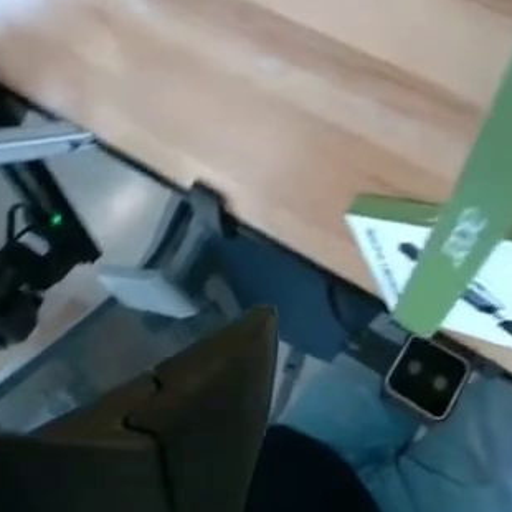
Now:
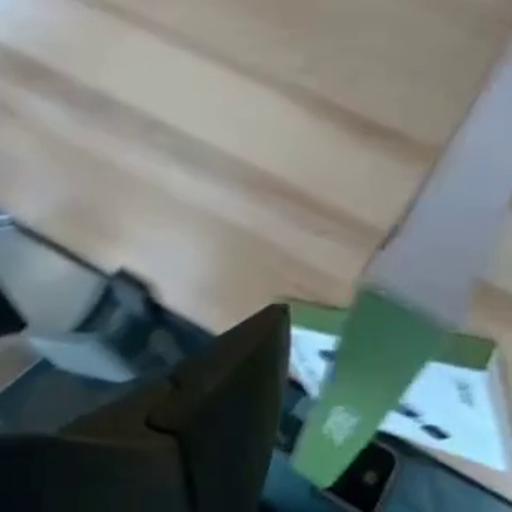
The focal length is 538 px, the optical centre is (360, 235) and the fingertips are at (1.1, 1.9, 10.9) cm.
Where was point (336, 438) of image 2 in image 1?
[455, 255]
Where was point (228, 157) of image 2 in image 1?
[322, 39]
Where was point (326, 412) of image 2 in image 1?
[449, 224]
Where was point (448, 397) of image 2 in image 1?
out of view
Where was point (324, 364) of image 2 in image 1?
[405, 263]
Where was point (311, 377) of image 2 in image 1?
[389, 279]
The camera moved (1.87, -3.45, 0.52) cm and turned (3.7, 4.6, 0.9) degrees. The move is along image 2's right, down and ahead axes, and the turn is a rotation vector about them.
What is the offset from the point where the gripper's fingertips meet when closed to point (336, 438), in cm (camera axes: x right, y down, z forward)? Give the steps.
Same point in image 1: (455, 255)
Lens distortion: small
Corrected for the turn = (455, 255) rotated by (-3.7, -4.6, -0.9) degrees = (412, 288)
Parallax in y = 288 − 438 = -150 px
Pixels from centre = 288 − 235 = 53 px
Depth = (focal length × move down − pixels from centre × move ahead) / parallax = (538 × (-3.45) − 53 × 0.52) / (-150) = (-1856.1 − 27.56) / (-150) = -1883.66 / (-150) = 12.6 cm
Right of the camera = (x − centre x) × depth / focal length = (336 − 360) × 12.6 / 538 = -0.6 cm
Down from the camera = (y − centre y) × depth / focal length = (438 − 235) × 12.6 / 538 = 4.8 cm
Offset = (right, down, depth) − fingertips = (-0.6, 4.8, 12.6) − (1.1, 1.9, 10.9) = (-1.7, 2.9, 1.7) cm
Between the fingers? no
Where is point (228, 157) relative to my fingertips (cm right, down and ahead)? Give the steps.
Same point in image 1: (322, 39)
Lens distortion: small
Corrected for the turn = (322, 39) rotated by (-3.7, -4.6, -0.9) degrees = (277, 77)
Parallax in y = 77 − 157 = -80 px
Pixels from centre = 77 − 235 = -158 px
Depth = (focal length × move down − pixels from centre × move ahead) / parallax = (538 × (-3.45) − (-158) × 0.52) / (-80) = (-1856.1 − (-82.16)) / (-80) = -1773.94 / (-80) = 22.2 cm
Right of the camera = (x − centre x) × depth / focal length = (228 − 360) × 22.2 / 538 = -5.4 cm
Down from the camera = (y − centre y) × depth / focal length = (157 − 235) × 22.2 / 538 = -3.2 cm
Offset = (right, down, depth) − fingertips = (-5.4, -3.2, 22.2) − (1.1, 1.9, 10.9) = (-6.5, -5.1, 11.3) cm
Between the fingers? no
